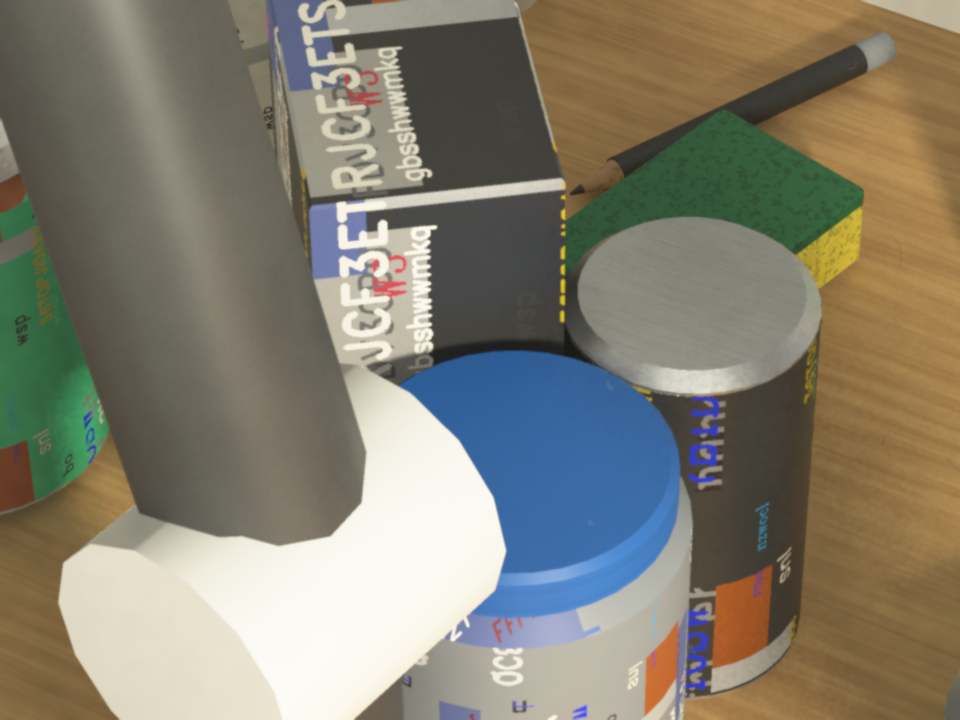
- how far away is the jar located at (567, 547) from the camera in this shot
I need it in inches.
- Approx. 34.9 inches.
- i need the depth for the pen located at (757, 104)
I need it in inches.
- Approx. 46.8 inches.
- Camera-to-point (238, 570) range (inches)?
- Approx. 31.1 inches.
- Tell me which of the can located at (725, 412) and point (844, 439) is more distant from the lens.
- Point (844, 439).
- Kindly provide the distance between the pen located at (757, 104) and the can located at (725, 412). I need it in inches.
- Approx. 10.4 inches.
- I need to know which of point (516, 531) and point (570, 258) is farther from the camera.
- Point (570, 258).
- Please estimate how far the jar located at (567, 547) lies from point (516, 531). I need it in inches.
- Approx. 0.5 inches.
- For this image, is the camera closer to point (469, 125) or not, when compared with point (822, 380)? (yes/no)
- Yes.
